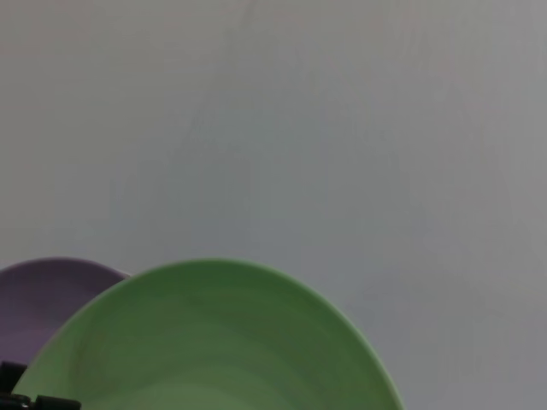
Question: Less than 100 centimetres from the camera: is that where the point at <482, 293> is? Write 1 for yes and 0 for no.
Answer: 1

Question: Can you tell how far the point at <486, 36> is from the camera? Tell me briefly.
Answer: 62 centimetres or so.

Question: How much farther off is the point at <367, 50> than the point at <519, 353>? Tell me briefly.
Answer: by 13 centimetres

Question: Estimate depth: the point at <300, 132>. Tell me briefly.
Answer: Estimated at 62 centimetres.

